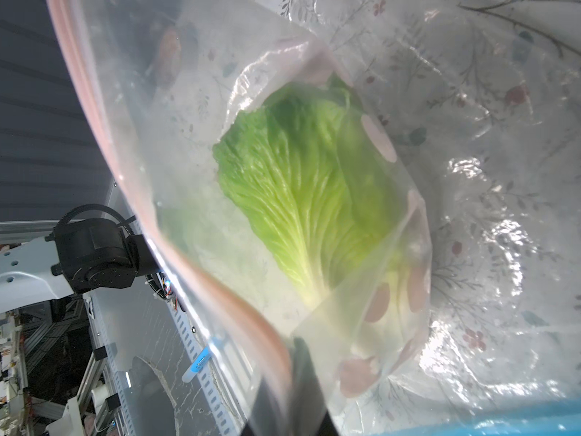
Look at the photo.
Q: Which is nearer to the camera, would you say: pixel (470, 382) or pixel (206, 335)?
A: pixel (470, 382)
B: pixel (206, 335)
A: A: pixel (470, 382)
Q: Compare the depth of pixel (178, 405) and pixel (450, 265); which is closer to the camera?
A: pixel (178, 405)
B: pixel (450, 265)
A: B: pixel (450, 265)
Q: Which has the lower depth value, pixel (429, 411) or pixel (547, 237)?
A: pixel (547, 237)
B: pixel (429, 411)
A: A: pixel (547, 237)
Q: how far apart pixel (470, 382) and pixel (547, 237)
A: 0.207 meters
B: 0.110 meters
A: B: 0.110 meters
